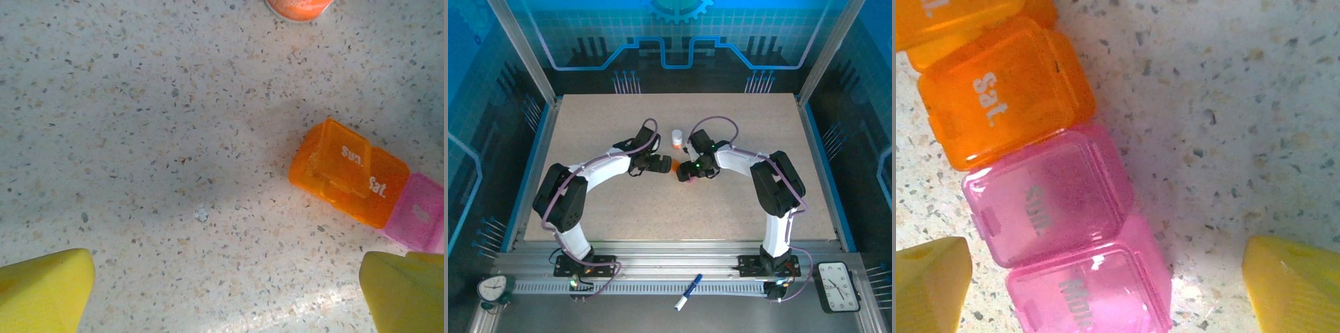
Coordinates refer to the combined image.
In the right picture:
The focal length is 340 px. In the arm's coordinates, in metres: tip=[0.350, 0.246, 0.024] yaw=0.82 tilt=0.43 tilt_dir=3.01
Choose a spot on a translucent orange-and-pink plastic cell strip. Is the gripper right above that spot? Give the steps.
Translucent orange-and-pink plastic cell strip: at (1007, 101)
Spot straight below the gripper: (1105, 253)
Gap right in the image ≈ -0.023 m
Gap up in the image ≈ 0.042 m
Image right, in the arm's axes = (cos(yaw), sin(yaw)) = (cos(0.82), sin(0.82)) = (0.682, 0.731)
Image up, in the arm's axes = (-sin(yaw), cos(yaw)) = (-0.731, 0.682)
Move = gap right · image right + gap up · image up = -0.023 · (0.682, 0.731) + 0.042 · (-0.731, 0.682) = (-0.046, 0.012) m
Goal = tip + move = (0.350, 0.246) + (-0.046, 0.012) = (0.304, 0.258) m
Distance to move = √((-0.046)² + 0.012²) = 0.048 m
Lined up (within 0.02 m)? 0.048 ≥ 0.02, so no
